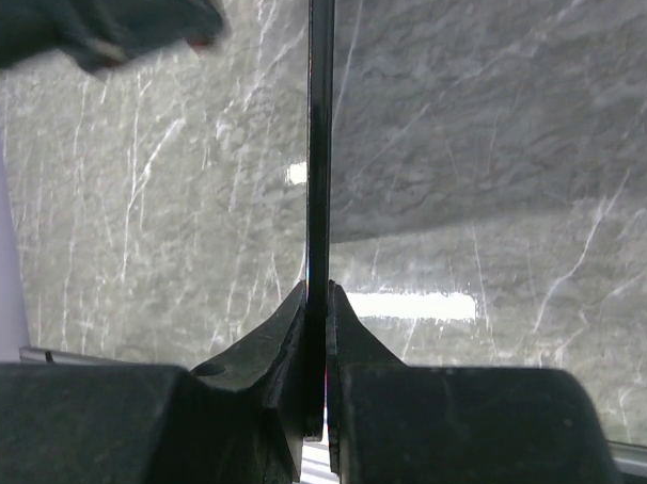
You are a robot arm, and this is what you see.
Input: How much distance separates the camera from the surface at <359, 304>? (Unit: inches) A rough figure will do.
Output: 16 inches, roughly.
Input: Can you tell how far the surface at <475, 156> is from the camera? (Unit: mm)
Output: Depth: 326 millimetres.
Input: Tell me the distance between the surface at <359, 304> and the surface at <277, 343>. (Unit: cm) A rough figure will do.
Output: My estimate is 31 centimetres.
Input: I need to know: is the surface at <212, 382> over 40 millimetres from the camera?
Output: Yes.
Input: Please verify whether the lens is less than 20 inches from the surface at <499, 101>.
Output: Yes.
